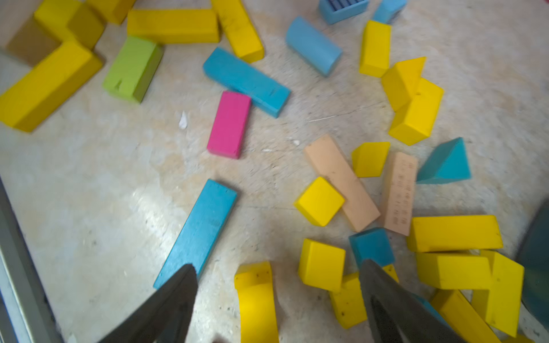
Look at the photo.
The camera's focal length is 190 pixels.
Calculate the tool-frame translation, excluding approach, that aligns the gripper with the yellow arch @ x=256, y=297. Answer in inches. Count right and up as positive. -0.6, -2.6
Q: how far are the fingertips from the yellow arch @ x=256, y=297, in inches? 2.9
